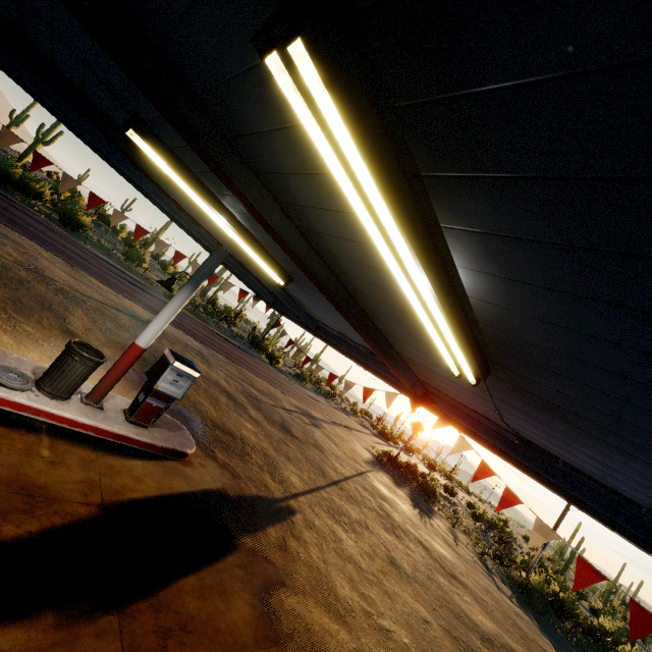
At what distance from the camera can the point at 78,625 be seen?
10.2 ft

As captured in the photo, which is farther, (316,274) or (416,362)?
(416,362)

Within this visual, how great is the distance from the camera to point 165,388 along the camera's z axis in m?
6.61

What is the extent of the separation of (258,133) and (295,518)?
8731 mm

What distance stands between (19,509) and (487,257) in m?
5.34

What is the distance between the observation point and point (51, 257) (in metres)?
12.9

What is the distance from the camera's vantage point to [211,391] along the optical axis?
1245 cm

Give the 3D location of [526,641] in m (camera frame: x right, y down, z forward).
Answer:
(7.57, 11.92, 12.32)

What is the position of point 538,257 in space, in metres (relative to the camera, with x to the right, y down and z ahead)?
(0.97, -0.31, 1.49)

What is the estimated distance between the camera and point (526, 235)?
1428 millimetres

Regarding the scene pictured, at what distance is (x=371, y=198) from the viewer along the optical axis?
157cm

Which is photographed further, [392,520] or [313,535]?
[392,520]

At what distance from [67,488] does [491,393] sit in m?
5.58

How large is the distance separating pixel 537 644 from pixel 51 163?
21946 mm

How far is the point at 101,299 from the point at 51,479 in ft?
33.3

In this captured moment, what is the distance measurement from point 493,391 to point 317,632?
199 inches

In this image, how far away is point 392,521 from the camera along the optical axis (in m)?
14.0

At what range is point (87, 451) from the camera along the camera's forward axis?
5.27m

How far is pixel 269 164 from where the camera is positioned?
8.28 feet

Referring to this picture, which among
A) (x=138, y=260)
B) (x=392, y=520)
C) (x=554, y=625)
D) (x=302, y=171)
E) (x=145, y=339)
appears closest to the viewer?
(x=302, y=171)

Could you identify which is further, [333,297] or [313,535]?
[313,535]

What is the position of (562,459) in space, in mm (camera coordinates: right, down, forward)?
(2932, 1658, 4035)

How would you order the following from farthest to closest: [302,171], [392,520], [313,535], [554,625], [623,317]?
[554,625]
[392,520]
[313,535]
[302,171]
[623,317]
